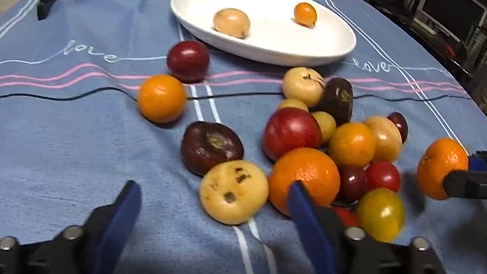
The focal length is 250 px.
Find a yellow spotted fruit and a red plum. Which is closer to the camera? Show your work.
Yellow spotted fruit: pixel (233, 191), depth ≈ 12.7 cm
Red plum: pixel (188, 60), depth ≈ 21.4 cm
Comparison: 12.7 < 21.4
Closer: yellow spotted fruit
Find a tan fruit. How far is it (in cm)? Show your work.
Pixel: (232, 22)
Opposite edges: (213, 17), (250, 26)
Span in pixels = √((250 − 213)² + (26 − 17)²) = 38 px
True span ≈ 4.5 cm
Depth = focal length × true span ÷ span in pixels = 250 × 4.5 ÷ 38 = 29.6 cm
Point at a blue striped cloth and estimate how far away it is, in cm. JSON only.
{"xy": [32, 145], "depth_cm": 15.6}
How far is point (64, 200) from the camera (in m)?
0.134
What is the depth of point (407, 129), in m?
0.191
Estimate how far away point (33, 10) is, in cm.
34.1
